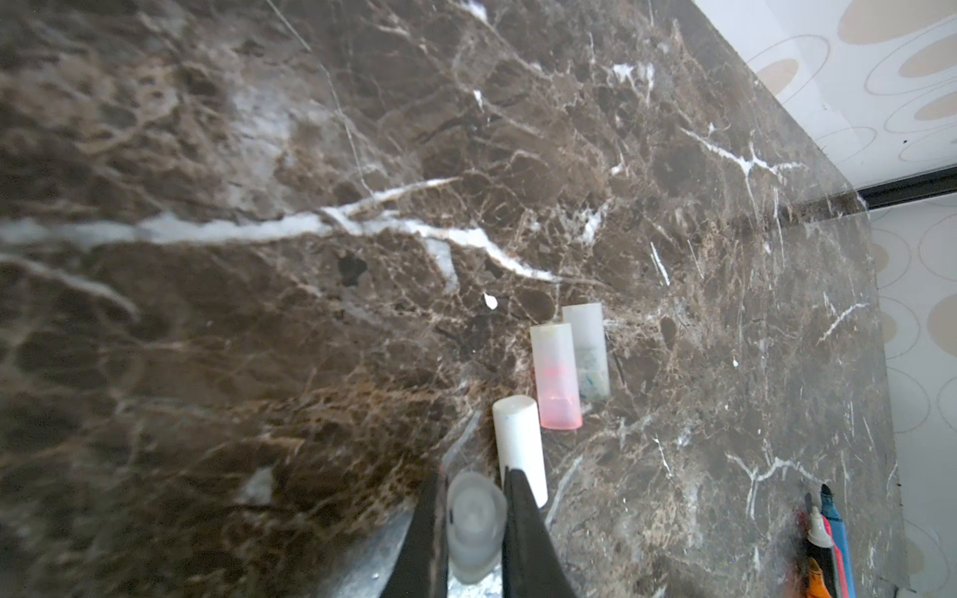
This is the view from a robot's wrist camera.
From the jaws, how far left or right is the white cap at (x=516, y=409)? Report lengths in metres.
Right 0.014m
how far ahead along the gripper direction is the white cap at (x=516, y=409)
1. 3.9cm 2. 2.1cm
2.
